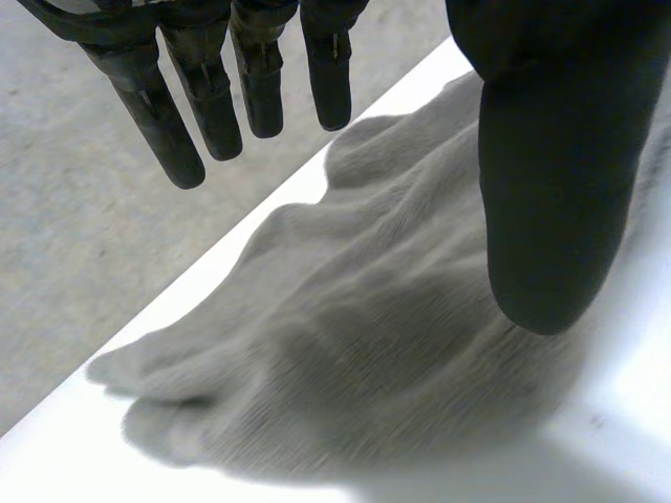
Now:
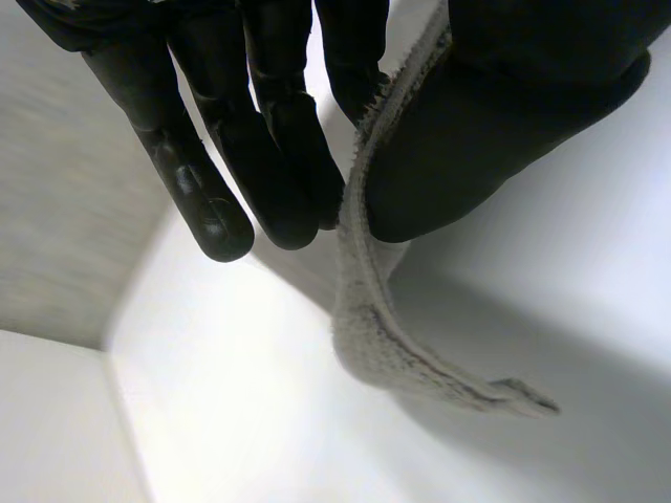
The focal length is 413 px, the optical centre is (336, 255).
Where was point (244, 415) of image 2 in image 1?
out of view
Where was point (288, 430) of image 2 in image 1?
out of view
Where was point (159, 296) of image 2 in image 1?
[25, 451]
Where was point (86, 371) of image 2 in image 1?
out of view
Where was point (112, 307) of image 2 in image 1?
out of view
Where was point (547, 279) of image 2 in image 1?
out of view
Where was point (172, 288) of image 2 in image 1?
[38, 447]
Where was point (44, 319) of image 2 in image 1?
out of view
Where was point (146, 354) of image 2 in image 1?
out of view
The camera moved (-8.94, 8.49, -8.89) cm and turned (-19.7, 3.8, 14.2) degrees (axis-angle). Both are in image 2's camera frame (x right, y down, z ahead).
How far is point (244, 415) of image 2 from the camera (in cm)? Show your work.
In image 1: out of view, so can't triangulate
Estimated depth: about 38.0 cm
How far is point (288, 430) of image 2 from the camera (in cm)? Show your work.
In image 1: out of view, so can't triangulate
Estimated depth: about 33.8 cm
